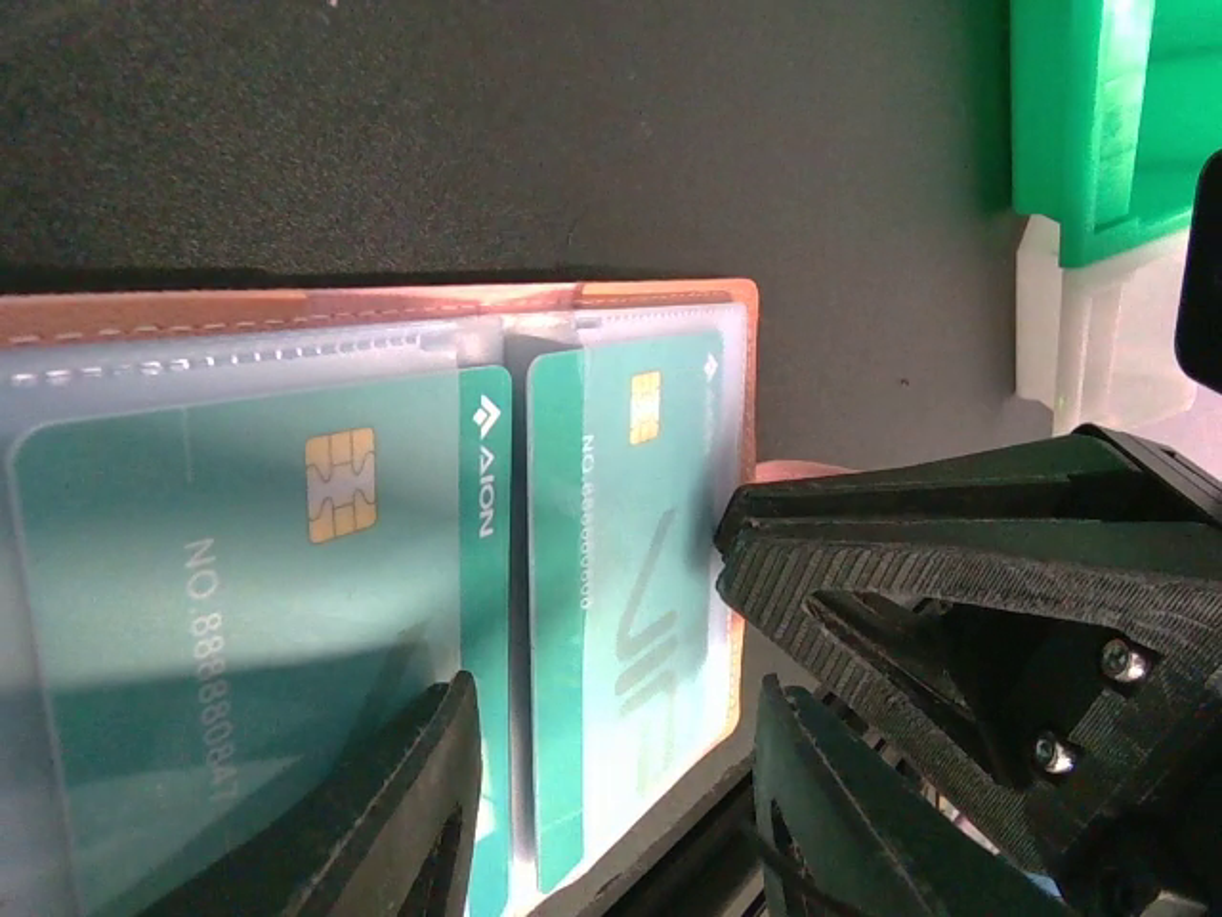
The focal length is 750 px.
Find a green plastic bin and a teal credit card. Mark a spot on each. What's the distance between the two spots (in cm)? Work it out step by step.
Green plastic bin: pixel (1117, 77), depth ≈ 25.0 cm
Teal credit card: pixel (256, 572), depth ≈ 6.9 cm
Difference in the image plane ≈ 24.7 cm
Depth difference = 25.0 - 6.9 = 18.1 cm
Straight-line distance = √(difference in the image plane² + depth difference²) = √(24.7² + 18.1²) = 30.6 cm
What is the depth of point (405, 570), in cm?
8.4
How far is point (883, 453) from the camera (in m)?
0.24
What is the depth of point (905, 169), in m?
0.22
